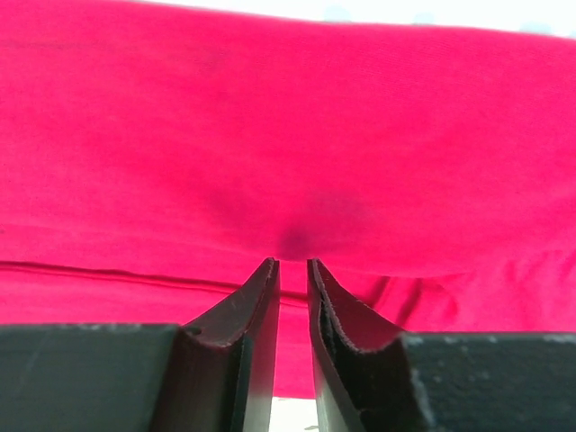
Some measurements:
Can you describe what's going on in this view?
A bright pinkish-red piece of fabric fills most of the view, with some folds and seam-like lines toward the bottom. Two dark gripper fingers reach in from the lower edge over the cloth. A pale surface shows along the top.
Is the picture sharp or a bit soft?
It looks a bit soft, with little fine detail visible.
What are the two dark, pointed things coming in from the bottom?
The gripper's fingers
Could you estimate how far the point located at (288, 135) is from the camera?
5.3 in.
